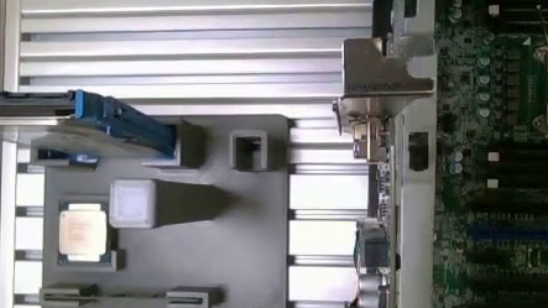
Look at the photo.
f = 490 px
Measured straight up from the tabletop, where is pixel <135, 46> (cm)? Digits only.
0.0
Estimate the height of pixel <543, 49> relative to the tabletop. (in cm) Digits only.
1.6
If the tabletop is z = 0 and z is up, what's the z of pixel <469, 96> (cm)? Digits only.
1.7
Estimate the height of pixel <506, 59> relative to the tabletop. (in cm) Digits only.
1.7
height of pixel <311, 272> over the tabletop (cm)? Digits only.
0.0
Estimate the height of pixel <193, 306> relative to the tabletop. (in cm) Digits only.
2.8
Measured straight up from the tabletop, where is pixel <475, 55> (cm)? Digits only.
1.8
